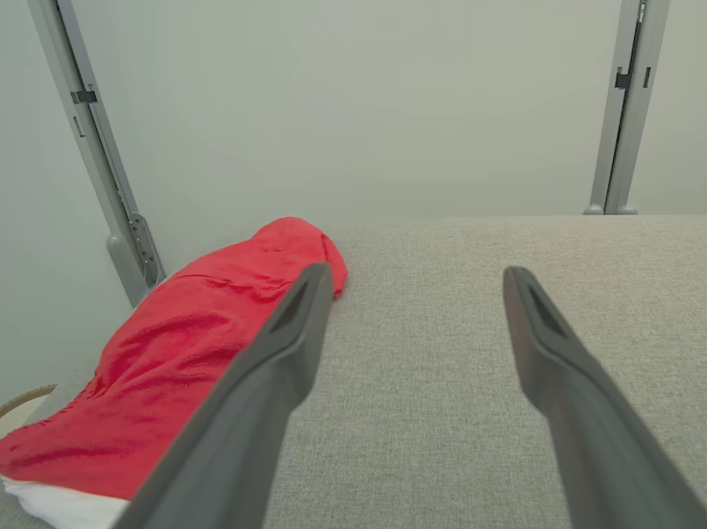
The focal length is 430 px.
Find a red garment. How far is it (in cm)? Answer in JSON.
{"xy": [90, 451], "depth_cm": 22.5}
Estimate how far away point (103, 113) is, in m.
0.82
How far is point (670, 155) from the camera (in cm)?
81.8
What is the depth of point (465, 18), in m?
0.73
